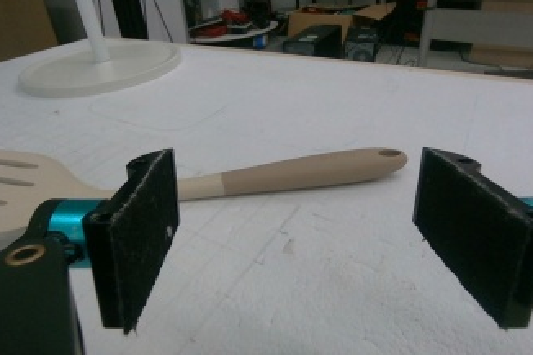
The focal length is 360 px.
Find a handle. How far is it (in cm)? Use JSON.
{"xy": [365, 164], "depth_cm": 21.6}
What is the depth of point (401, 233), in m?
0.186
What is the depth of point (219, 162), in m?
0.259
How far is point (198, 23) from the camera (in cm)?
303.4
